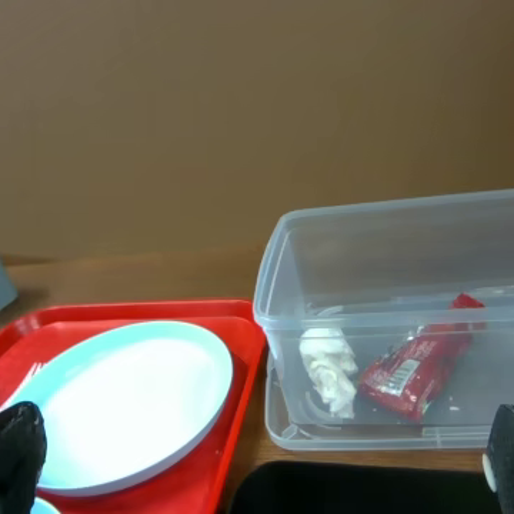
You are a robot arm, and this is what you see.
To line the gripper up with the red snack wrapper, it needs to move 8.3 centimeters right.
